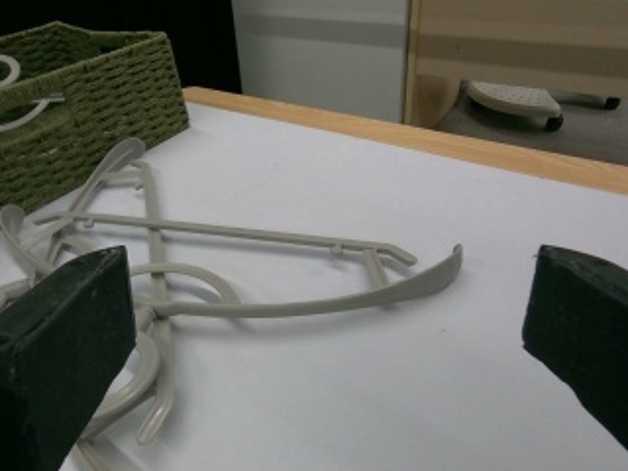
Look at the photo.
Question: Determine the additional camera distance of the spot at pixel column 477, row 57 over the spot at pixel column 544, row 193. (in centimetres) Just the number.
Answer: 95.5

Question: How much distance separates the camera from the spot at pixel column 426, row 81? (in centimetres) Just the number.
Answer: 158.8

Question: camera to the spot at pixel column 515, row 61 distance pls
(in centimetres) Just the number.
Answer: 130.7

